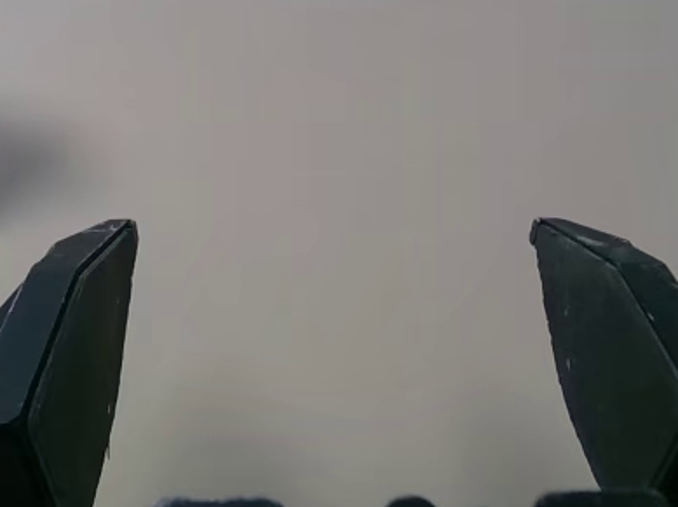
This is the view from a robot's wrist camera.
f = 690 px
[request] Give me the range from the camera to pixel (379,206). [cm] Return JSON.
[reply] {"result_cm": 24.6}
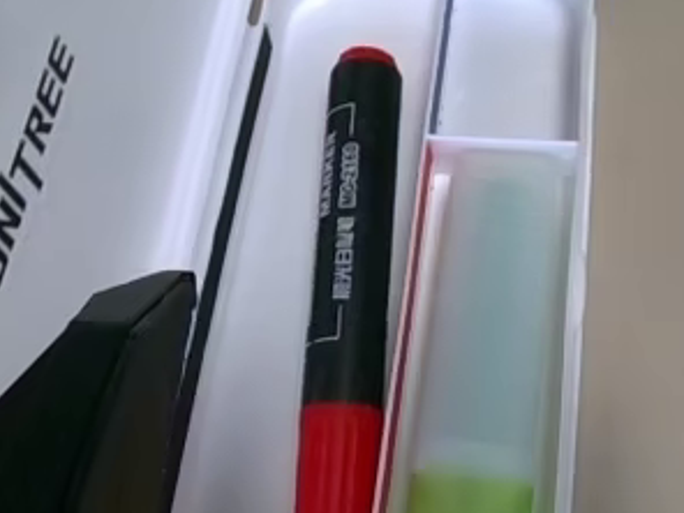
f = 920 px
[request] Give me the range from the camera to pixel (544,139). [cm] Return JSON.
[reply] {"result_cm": 22.4}
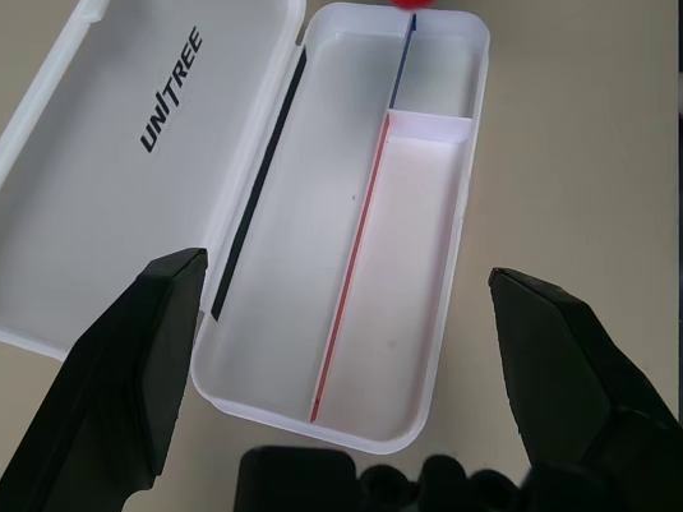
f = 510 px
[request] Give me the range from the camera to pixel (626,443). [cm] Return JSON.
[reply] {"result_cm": 7.8}
